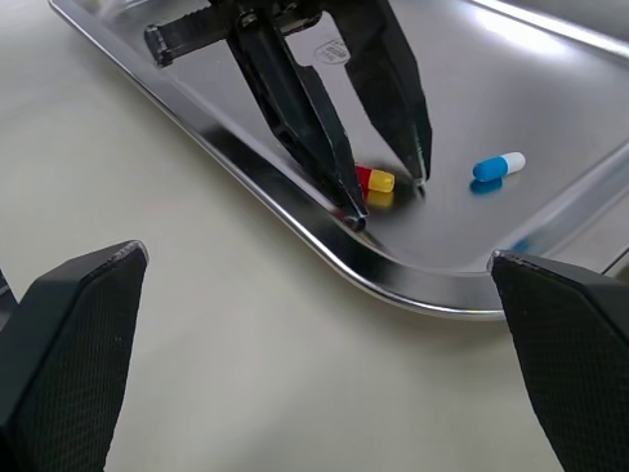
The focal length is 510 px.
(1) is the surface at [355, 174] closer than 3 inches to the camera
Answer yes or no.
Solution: No.
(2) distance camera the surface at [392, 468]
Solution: Around 127 millimeters.
